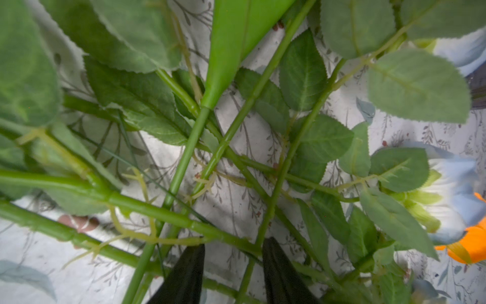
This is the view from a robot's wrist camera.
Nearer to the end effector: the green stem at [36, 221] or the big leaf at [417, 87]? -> the green stem
